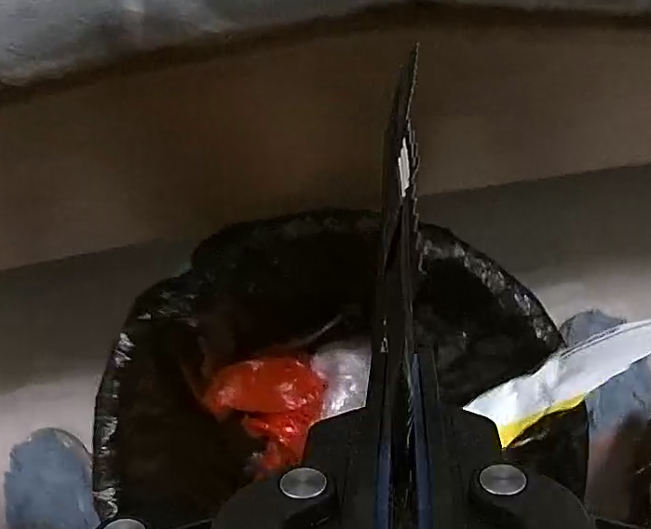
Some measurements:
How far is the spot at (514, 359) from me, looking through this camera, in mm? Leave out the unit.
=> 340
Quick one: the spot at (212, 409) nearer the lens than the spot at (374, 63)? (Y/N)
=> N
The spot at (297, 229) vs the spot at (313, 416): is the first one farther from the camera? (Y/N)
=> N
